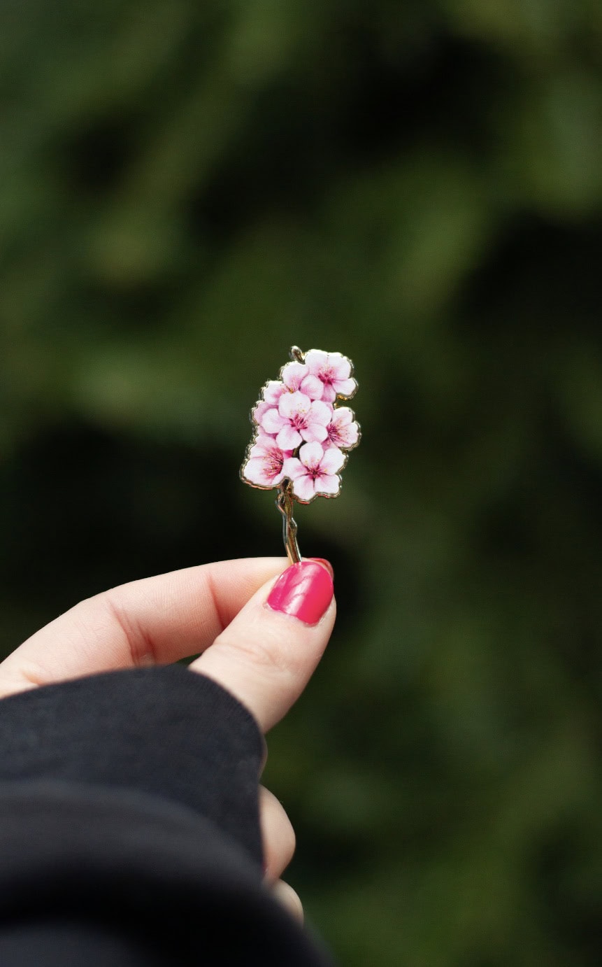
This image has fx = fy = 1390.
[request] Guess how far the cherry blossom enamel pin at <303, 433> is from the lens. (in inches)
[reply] Its depth is about 8.5 inches.
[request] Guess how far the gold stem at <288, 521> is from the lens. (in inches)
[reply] Its depth is about 8.8 inches.
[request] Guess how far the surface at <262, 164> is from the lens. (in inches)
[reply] Its depth is about 10.8 inches.
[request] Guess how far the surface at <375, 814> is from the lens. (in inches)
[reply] Its depth is about 10.6 inches.
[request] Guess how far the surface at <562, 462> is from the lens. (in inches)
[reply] Its depth is about 10.9 inches.
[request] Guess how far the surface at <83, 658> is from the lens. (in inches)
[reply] Its depth is about 8.1 inches.
